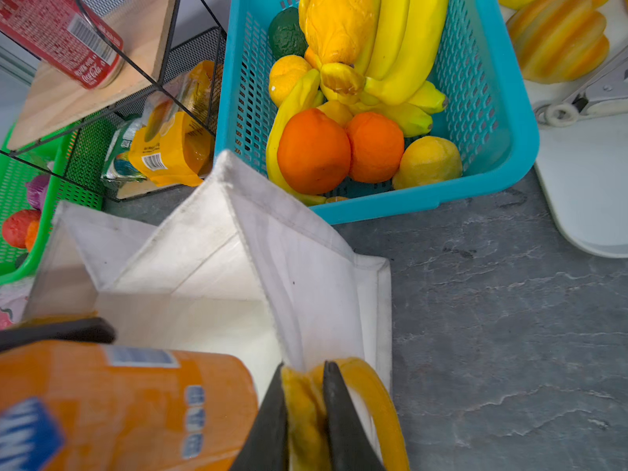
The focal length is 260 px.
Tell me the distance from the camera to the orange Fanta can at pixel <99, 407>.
The depth of the orange Fanta can at pixel <99, 407> is 3.4 inches.

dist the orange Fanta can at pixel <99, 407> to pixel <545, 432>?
As the crow flies, the orange Fanta can at pixel <99, 407> to pixel <545, 432> is 11.5 inches.

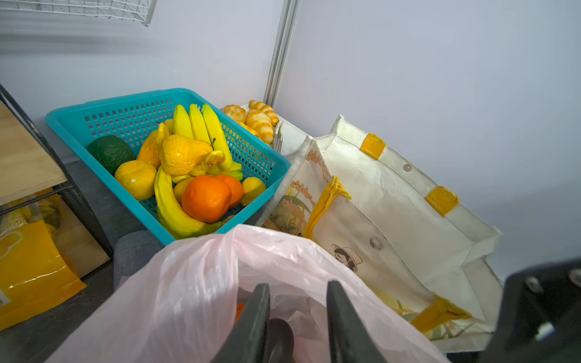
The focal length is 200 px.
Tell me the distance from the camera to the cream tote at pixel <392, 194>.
The depth of the cream tote at pixel <392, 194> is 15.4 inches.

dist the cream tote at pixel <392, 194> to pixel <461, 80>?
As the crow flies, the cream tote at pixel <392, 194> to pixel <461, 80> is 12.5 inches.

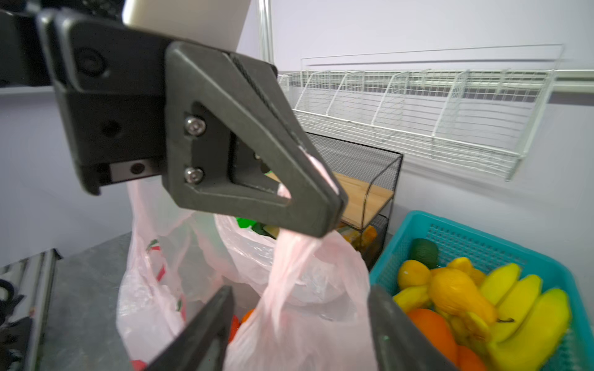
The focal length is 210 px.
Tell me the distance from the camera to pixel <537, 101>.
The depth of pixel <537, 101> is 13.1 inches.

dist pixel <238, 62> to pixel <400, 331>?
As the crow flies, pixel <238, 62> to pixel <400, 331> is 4.5 inches.

